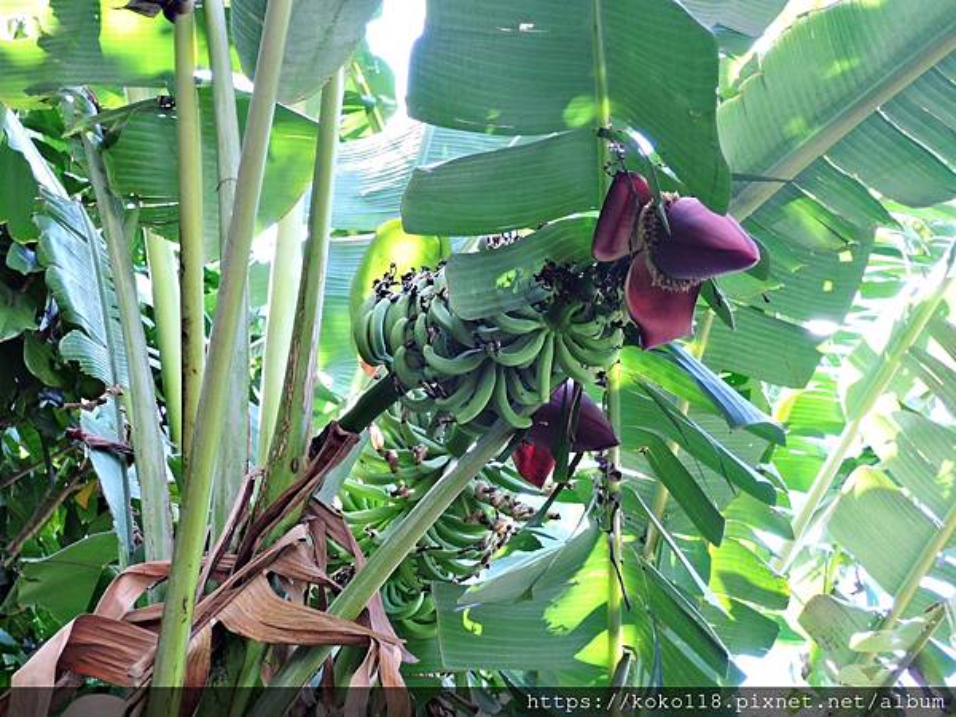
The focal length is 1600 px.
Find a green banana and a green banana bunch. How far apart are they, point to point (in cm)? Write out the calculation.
Green banana: pixel (545, 368), depth ≈ 288.6 cm
Green banana bunch: pixel (488, 344), depth ≈ 291.3 cm
Difference across the image ≈ 11.2 cm
Depth difference = 291.3 - 288.6 = 2.7 cm
Distance = √(difference across the image² + depth difference²) = √(11.2² + 2.7²) = 11.5 cm
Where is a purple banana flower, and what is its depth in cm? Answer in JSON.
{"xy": [666, 254], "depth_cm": 274.6}
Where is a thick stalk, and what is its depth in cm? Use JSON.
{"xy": [188, 222], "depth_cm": 291.7}
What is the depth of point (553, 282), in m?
2.899
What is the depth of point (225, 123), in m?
3.106
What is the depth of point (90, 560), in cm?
354.9
